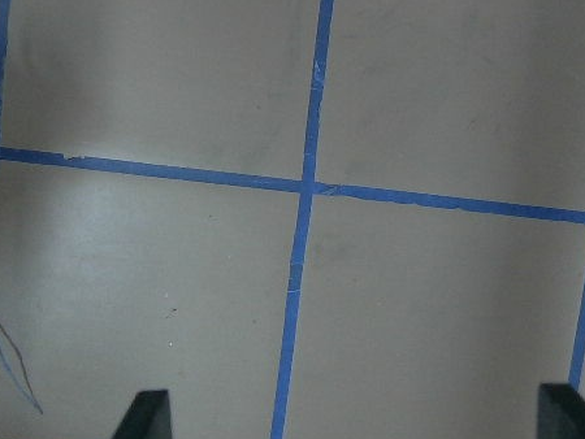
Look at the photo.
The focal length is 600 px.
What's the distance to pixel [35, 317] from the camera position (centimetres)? It's roughly 49.1 cm from the lens.
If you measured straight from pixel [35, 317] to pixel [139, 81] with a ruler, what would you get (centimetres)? 20.6 cm or so.
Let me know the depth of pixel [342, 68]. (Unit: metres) It's about 0.461 m away.
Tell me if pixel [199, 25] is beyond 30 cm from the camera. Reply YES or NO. YES
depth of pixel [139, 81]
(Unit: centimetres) Somewhere near 46.2 cm.
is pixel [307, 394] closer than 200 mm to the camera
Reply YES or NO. NO
